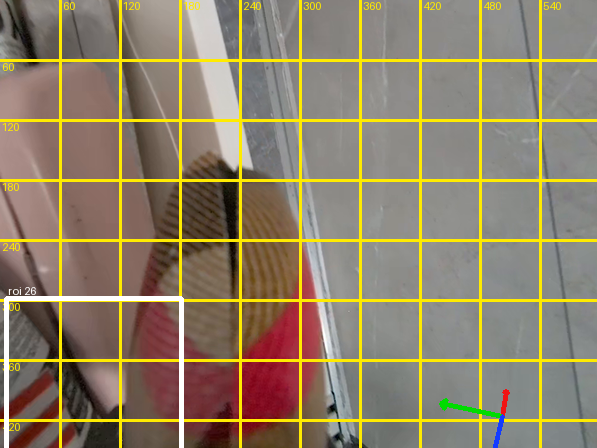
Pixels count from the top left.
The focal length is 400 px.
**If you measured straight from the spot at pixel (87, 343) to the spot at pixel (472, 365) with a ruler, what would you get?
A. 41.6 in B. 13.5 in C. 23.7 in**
B

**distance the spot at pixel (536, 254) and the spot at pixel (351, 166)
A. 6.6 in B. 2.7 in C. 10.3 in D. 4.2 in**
A

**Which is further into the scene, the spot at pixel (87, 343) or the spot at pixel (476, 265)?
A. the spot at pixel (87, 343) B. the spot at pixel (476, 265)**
B

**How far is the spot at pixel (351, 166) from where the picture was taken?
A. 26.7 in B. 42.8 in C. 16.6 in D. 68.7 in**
C

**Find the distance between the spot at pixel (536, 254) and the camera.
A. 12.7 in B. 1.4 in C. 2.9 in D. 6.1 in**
A

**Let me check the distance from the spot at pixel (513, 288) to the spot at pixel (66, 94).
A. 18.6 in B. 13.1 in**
B

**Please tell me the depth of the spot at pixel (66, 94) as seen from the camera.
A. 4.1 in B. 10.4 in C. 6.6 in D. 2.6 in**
A

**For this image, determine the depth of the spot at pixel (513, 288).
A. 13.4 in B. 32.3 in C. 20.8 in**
A

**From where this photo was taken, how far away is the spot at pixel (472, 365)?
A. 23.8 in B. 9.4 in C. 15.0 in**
C

